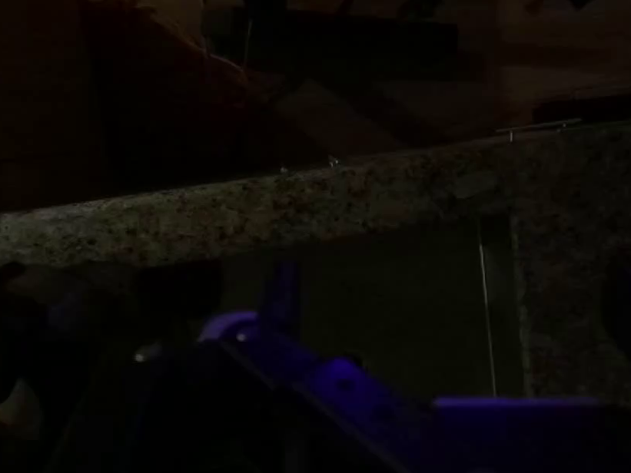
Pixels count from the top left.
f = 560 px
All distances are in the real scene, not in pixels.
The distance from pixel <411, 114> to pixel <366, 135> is 9.6 centimeters.
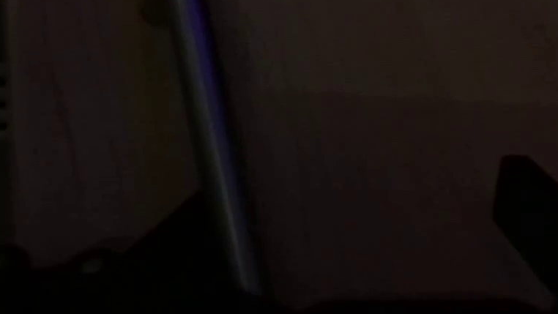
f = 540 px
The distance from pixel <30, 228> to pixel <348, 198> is 10.4 centimeters.
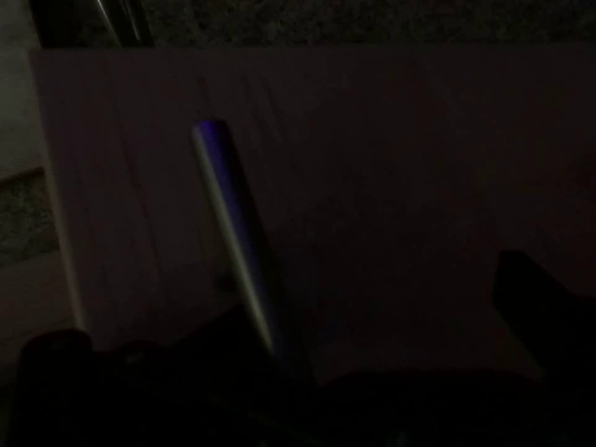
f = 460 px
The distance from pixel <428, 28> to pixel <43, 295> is 60.9 centimeters.
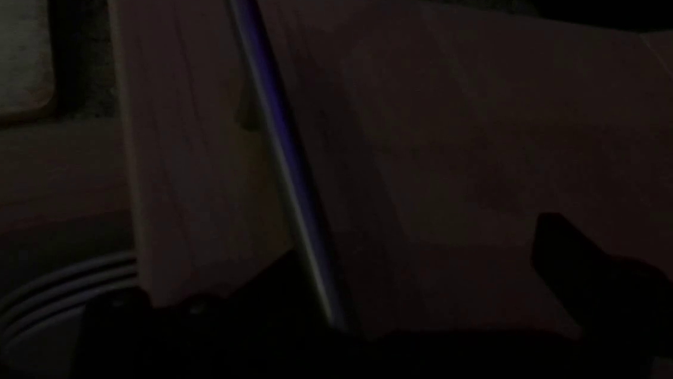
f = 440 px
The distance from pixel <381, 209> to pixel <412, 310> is 4.3 centimeters.
